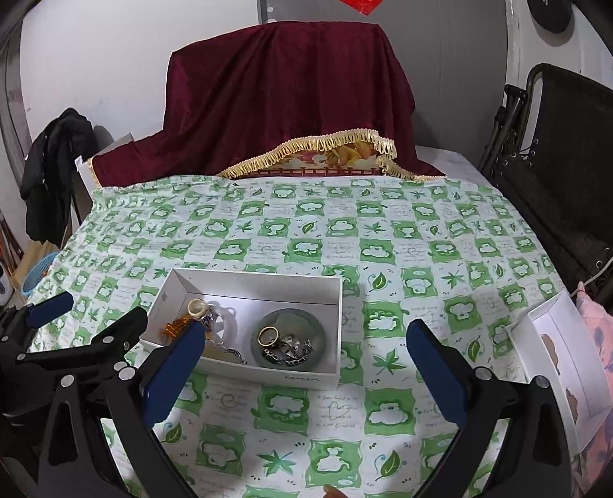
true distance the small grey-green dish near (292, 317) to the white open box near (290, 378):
7 cm
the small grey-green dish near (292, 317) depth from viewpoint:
23 cm
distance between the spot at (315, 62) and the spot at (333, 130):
13 cm
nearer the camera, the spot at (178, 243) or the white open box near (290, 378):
The white open box near (290, 378)
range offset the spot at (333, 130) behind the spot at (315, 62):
7 cm
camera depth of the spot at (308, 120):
38 cm
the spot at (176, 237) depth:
35 cm
